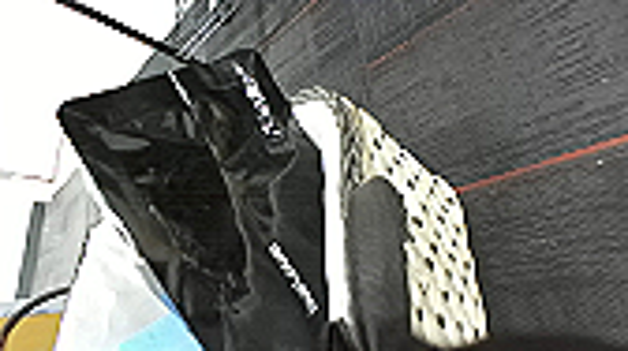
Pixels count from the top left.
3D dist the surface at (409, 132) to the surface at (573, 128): 9.8 inches
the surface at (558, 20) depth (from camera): 19.4 inches
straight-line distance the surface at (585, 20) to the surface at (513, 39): 3.5 inches
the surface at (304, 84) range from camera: 33.8 inches
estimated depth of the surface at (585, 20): 18.6 inches
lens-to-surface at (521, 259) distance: 18.5 inches
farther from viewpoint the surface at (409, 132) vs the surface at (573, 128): the surface at (409, 132)
